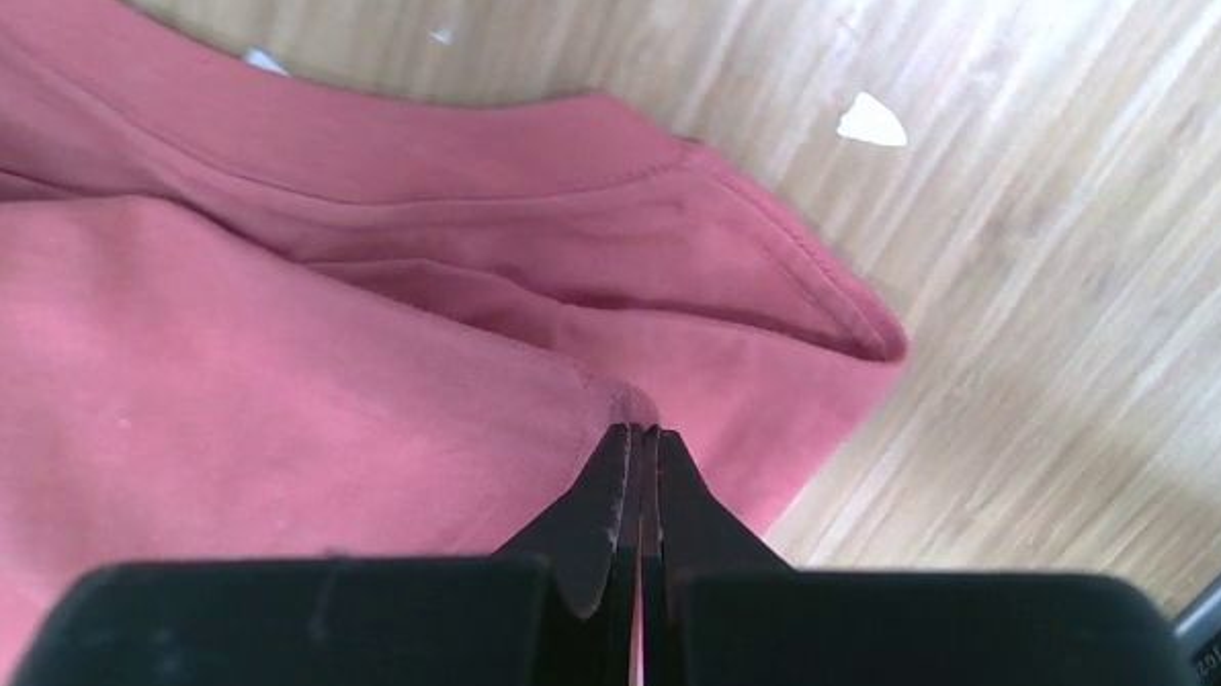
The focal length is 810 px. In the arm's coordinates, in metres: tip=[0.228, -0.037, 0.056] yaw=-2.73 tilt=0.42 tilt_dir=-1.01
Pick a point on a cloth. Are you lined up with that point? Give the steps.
Cloth: at (312, 320)
Going straight down, the gripper lands at: (658, 355)
Error right in the picture ≈ -0.081 m
Error up in the picture ≈ 0.006 m
Picture right, in the arm's axes = (cos(yaw), sin(yaw)) = (cos(-2.73), sin(-2.73)) = (-0.916, -0.400)
Picture up, in the arm's axes = (-sin(yaw), cos(yaw)) = (0.400, -0.916)
Move = error right × picture right + error up × picture up = -0.081 × (-0.916, -0.400) + 0.006 × (0.400, -0.916) = (0.077, 0.027) m
New position = tip + move = (0.228, -0.037) + (0.077, 0.027) = (0.305, -0.010) m
Distance to move = √(0.077² + 0.027²) = 0.082 m
Lined up (within 0.02 m)? 0.082 ≥ 0.02, so no
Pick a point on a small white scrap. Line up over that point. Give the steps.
Small white scrap: at (867, 121)
Going straight down, the gripper lands at: (658, 355)
Error right in the picture ≈ 0.043 m
Error up in the picture ≈ 0.052 m
Picture right, in the arm's axes = (cos(yaw), sin(yaw)) = (cos(-2.73), sin(-2.73)) = (-0.916, -0.400)
Picture up, in the arm's axes = (-sin(yaw), cos(yaw)) = (0.400, -0.916)
Move = error right × picture right + error up × picture up = 0.043 × (-0.916, -0.400) + 0.052 × (0.400, -0.916) = (-0.019, -0.065) m
New position = tip + move = (0.228, -0.037) + (-0.019, -0.065) = (0.209, -0.102) m
Distance to move = √((-0.019)² + (-0.065)²) = 0.068 m
Lined up to begin with (within 0.02 m)? 0.068 ≥ 0.02, so no
